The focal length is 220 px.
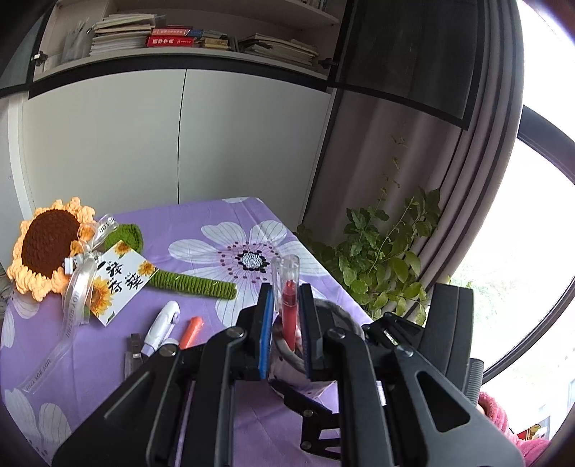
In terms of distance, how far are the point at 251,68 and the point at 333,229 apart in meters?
0.691

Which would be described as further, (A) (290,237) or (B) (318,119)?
(B) (318,119)

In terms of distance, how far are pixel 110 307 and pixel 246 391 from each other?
18.0 cm

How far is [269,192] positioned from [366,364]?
789mm

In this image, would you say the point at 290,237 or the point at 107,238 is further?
the point at 290,237

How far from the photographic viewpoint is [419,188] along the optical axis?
56.3cm

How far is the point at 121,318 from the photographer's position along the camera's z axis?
0.651ft

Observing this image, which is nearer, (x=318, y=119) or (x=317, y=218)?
(x=318, y=119)

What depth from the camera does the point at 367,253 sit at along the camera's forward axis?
0.593 m

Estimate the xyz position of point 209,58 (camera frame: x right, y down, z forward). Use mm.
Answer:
(-216, -483, 432)

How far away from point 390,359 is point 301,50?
3.049ft

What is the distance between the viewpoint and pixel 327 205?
92.3cm

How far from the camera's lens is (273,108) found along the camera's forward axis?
61.8 centimetres

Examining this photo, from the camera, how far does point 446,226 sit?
1.769ft

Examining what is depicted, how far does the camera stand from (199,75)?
43.8 cm

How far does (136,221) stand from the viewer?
0.354m

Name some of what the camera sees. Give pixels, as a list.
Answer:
- crocheted sunflower (50, 247)

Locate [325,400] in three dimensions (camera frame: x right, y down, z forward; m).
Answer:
(0.038, 0.175, 0.183)
